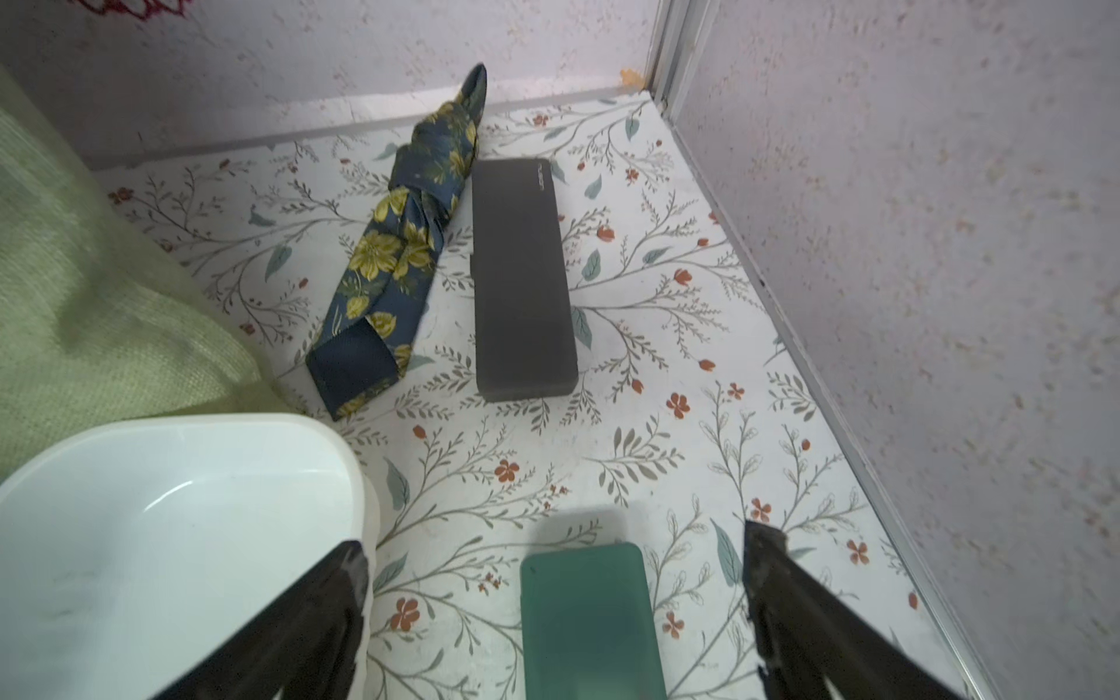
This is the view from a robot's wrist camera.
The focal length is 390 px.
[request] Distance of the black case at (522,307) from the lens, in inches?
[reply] Approximately 11.1 inches.
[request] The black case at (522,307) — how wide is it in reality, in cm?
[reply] Approximately 6.8 centimetres.
